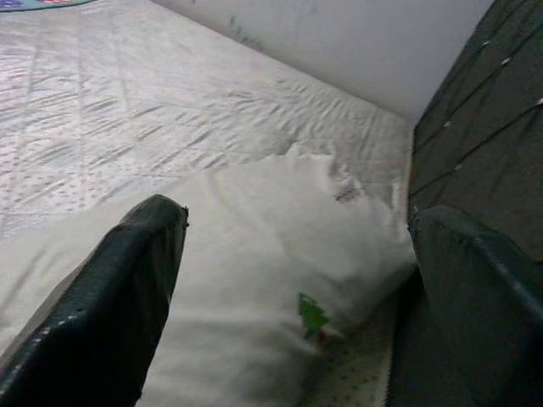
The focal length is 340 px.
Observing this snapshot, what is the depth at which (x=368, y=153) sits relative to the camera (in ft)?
3.272

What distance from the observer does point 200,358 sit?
279 mm

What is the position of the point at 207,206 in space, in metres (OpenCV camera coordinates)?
(-0.076, 0.007, 0.406)

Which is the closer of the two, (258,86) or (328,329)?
(328,329)

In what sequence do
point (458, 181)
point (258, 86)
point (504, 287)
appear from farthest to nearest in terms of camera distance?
1. point (258, 86)
2. point (458, 181)
3. point (504, 287)

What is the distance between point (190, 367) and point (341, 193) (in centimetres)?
32.6

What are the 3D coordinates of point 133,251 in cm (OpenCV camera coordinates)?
(-2.7, 1.0, 6.8)

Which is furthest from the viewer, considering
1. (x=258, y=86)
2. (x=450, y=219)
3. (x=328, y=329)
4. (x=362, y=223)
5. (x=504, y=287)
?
(x=258, y=86)

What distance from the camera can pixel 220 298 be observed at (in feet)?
1.039

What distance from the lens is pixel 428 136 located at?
981 mm

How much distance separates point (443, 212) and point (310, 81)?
1.281m

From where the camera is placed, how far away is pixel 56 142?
64.5cm

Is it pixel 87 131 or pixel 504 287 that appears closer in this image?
pixel 504 287

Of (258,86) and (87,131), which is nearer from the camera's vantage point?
(87,131)

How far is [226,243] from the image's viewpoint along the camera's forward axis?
36.4cm

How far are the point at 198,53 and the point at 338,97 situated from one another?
51.6 centimetres

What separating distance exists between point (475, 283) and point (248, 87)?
1.091m

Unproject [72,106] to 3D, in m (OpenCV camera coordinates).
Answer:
(-0.430, -0.204, 0.743)

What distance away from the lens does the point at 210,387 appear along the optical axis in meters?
0.272

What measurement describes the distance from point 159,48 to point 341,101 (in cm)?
63.6

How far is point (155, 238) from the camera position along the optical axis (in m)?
0.075

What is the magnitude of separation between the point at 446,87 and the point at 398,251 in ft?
2.635

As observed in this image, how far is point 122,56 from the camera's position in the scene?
39.16 inches
